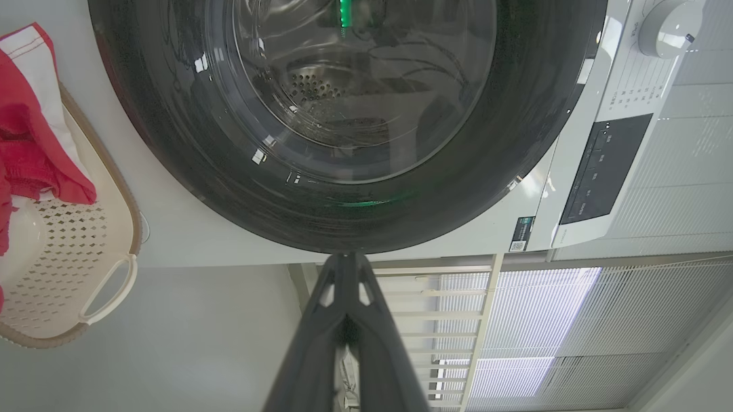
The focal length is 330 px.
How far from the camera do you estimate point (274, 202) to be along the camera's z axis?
1.330 feet

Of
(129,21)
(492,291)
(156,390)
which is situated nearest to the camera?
(129,21)

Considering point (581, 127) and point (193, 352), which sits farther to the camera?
point (193, 352)

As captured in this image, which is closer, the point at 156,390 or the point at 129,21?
the point at 129,21

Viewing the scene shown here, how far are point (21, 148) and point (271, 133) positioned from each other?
280 millimetres

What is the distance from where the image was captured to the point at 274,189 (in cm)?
40.3

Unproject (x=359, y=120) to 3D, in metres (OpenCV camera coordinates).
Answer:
(-0.009, -0.106, 0.410)

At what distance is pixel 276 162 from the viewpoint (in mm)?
409

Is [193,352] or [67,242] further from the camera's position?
[193,352]

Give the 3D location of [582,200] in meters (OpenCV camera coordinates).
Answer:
(0.291, -0.008, 0.458)

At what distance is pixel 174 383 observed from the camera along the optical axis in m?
0.695

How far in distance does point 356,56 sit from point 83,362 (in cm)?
60.5

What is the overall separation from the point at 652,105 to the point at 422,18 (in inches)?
11.30

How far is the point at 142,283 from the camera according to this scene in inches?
24.35

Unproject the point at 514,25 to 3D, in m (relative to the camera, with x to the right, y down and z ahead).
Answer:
(0.140, -0.171, 0.317)

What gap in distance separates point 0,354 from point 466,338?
1907 millimetres

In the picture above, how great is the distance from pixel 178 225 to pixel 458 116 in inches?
16.34

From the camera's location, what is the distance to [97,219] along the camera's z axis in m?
0.427

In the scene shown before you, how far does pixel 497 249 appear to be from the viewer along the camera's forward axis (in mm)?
496

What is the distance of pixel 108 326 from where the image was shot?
527mm

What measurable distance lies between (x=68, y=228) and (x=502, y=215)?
59.9 cm

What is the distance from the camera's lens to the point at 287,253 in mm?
505

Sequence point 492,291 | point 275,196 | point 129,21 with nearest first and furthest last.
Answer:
point 129,21
point 275,196
point 492,291
